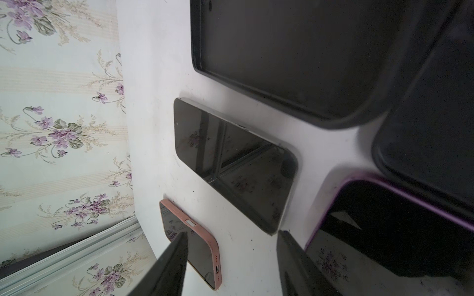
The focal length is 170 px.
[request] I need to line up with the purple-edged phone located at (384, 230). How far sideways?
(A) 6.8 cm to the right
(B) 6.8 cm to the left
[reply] A
